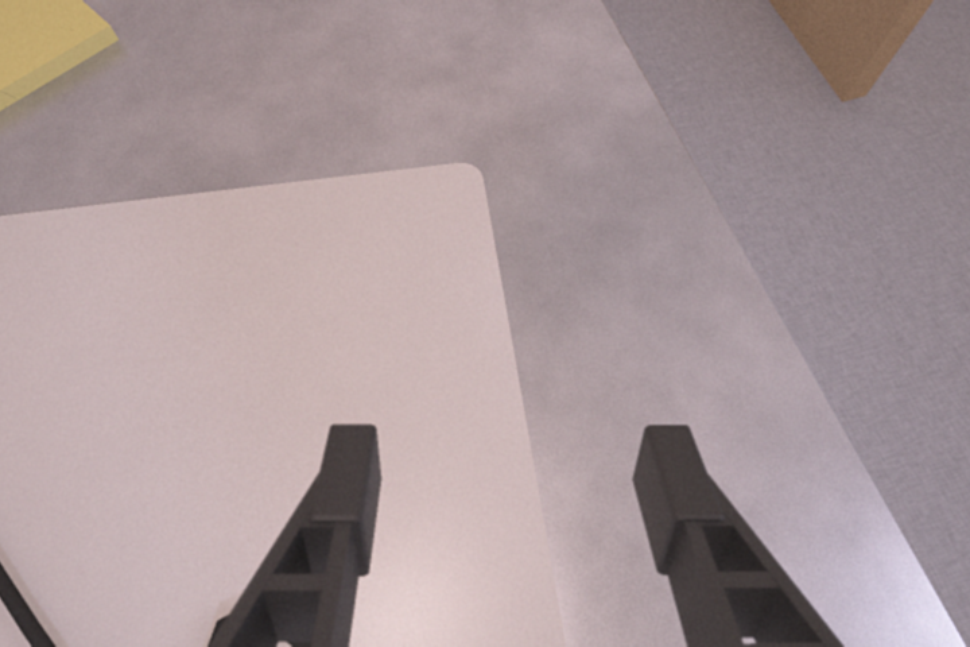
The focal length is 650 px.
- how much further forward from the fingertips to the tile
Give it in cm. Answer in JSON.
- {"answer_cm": 27.0}
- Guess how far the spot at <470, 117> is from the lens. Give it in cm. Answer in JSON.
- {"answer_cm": 32.6}
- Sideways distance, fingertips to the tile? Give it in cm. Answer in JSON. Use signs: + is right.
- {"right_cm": -24.5}
